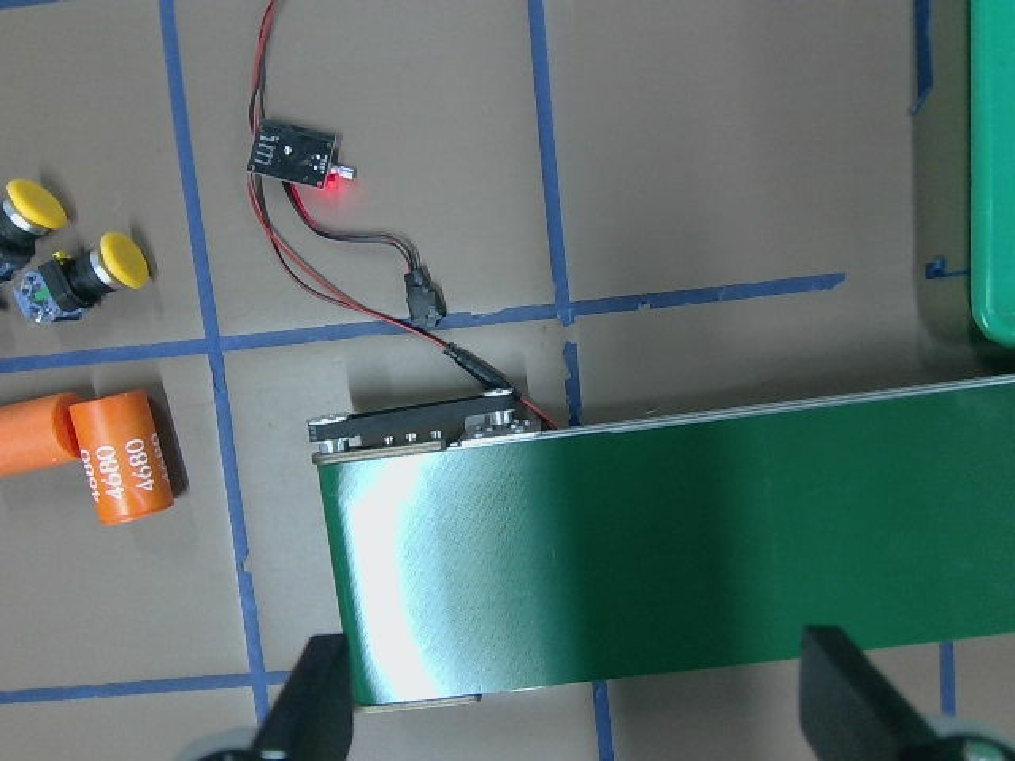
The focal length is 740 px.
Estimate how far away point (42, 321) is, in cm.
48.5
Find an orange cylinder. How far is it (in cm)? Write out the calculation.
Position in the image: (114, 427)
Edges: (106, 396), (138, 517)
Apparent span = √((138 - 106)² + (517 - 396)²) = 125 px
Physical span ≈ 8.1 cm
Depth = focal length · physical span / apparent span = 740 · 8.1 / 125 = 48.0 cm
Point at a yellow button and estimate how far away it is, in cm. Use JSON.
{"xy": [34, 202], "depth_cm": 47.5}
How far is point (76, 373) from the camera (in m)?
0.517
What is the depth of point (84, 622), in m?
0.532
